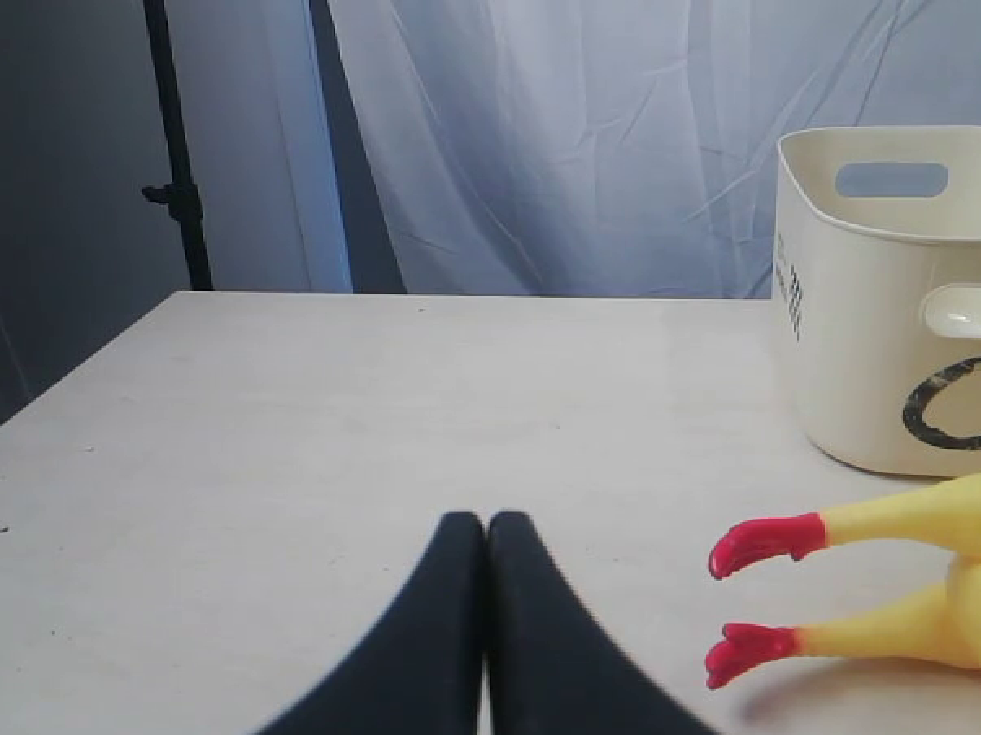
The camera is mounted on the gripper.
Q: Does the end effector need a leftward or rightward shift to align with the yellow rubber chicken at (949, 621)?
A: Right.
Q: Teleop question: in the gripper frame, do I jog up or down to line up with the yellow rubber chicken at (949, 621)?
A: Down.
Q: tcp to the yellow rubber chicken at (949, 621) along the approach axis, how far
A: 6.2 in.
